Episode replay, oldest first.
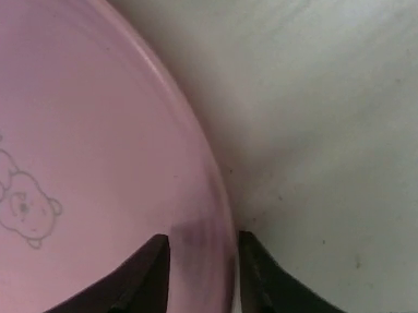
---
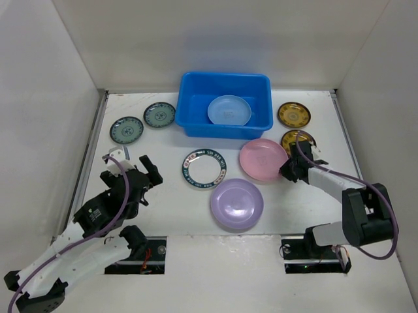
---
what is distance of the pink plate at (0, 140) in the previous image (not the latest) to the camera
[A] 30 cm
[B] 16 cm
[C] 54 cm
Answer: B
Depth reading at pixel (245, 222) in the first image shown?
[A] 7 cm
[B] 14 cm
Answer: B
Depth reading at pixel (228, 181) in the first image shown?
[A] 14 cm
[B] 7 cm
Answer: A
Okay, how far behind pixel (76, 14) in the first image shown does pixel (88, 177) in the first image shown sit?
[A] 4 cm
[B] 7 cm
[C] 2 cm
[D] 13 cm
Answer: C
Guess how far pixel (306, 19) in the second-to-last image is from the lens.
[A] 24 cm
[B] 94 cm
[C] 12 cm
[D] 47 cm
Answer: C
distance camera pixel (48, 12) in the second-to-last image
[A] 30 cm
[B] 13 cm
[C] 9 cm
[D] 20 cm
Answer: B
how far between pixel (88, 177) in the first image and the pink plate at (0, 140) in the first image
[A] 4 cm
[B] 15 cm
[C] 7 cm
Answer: A
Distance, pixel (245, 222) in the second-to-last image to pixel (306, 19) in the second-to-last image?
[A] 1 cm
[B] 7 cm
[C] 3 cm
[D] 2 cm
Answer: B
